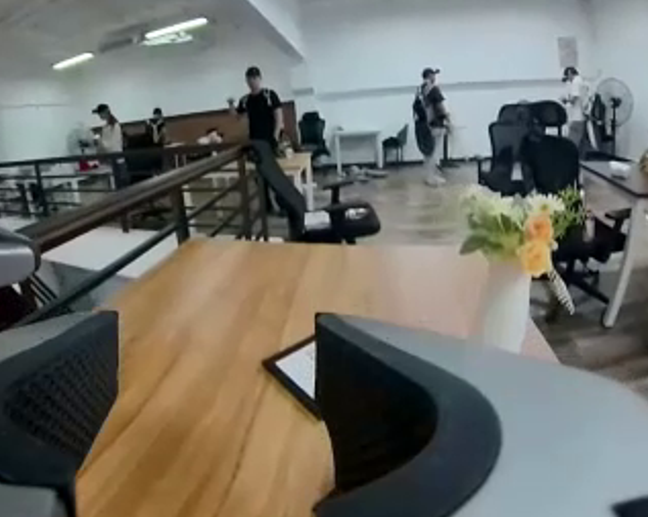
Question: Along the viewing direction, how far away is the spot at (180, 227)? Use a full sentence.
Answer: By my estimate, the spot at (180, 227) is 1.27 meters from the camera.

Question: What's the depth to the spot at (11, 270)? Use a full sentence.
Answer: The spot at (11, 270) appears at a camera distance of 0.13 meters.

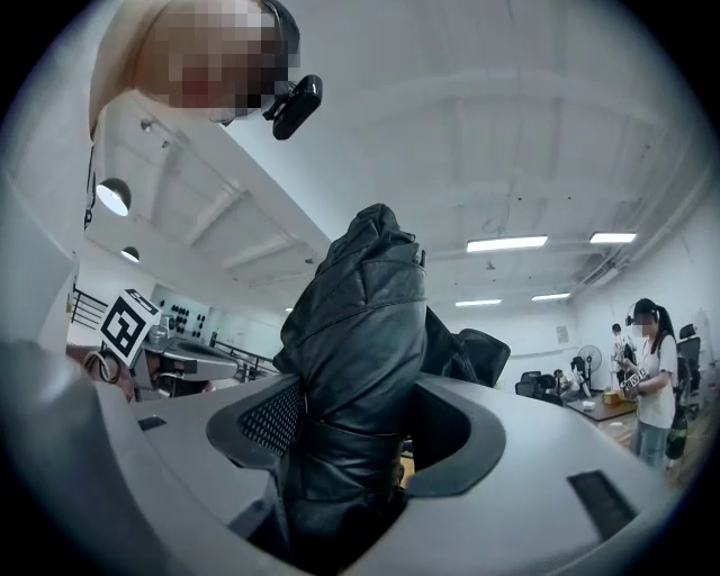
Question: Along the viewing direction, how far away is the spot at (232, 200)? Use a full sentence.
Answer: By my estimate, the spot at (232, 200) is 2.72 meters from the camera.

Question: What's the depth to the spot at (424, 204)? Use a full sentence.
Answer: The spot at (424, 204) appears at a camera distance of 2.60 meters.

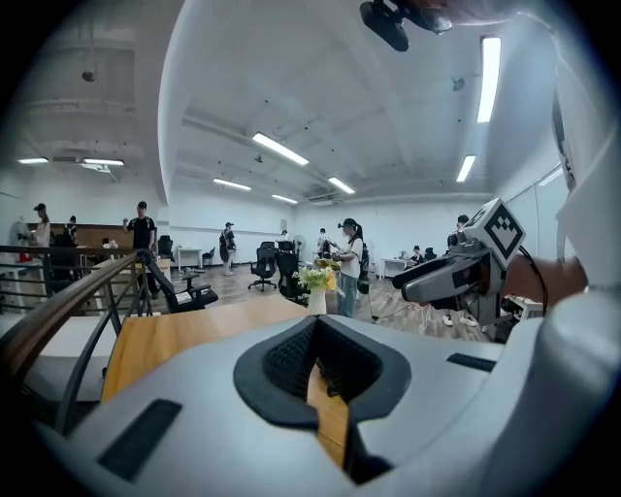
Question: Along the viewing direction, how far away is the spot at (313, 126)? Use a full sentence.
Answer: By my estimate, the spot at (313, 126) is 2.73 meters from the camera.

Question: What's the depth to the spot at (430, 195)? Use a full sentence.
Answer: The spot at (430, 195) appears at a camera distance of 3.70 meters.

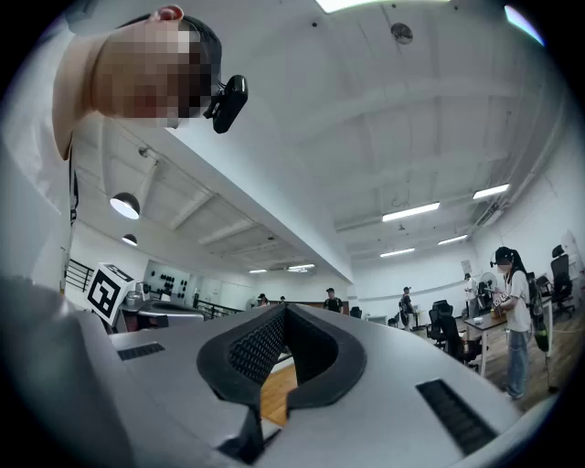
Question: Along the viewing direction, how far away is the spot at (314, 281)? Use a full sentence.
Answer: By my estimate, the spot at (314, 281) is 6.71 meters from the camera.

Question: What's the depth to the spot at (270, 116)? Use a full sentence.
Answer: The spot at (270, 116) appears at a camera distance of 1.80 meters.

